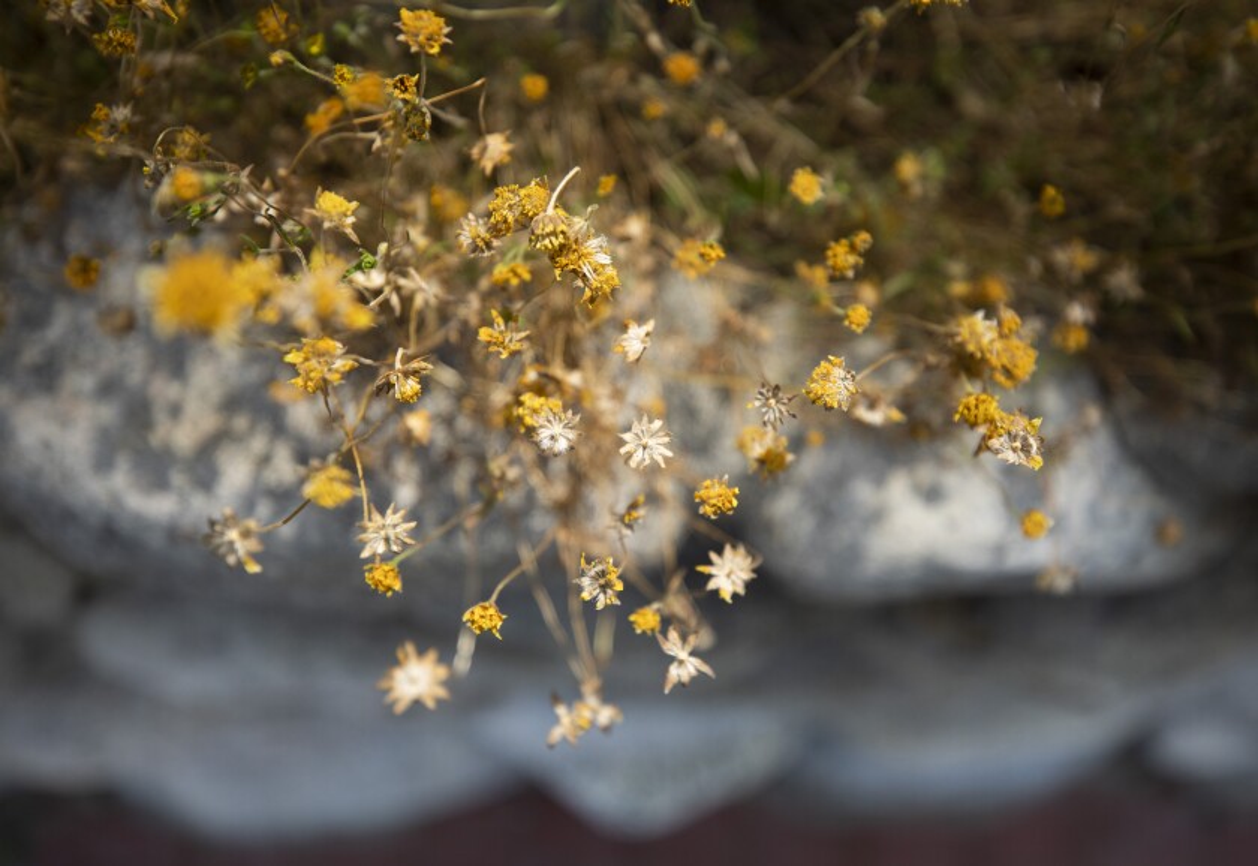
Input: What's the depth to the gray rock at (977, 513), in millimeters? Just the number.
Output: 830
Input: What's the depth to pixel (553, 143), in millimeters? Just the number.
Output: 790
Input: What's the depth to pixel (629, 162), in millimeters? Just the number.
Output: 810
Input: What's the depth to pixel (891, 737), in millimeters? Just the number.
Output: 1120
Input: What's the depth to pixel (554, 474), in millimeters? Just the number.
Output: 777
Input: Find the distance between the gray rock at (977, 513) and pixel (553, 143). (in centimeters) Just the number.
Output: 27.8
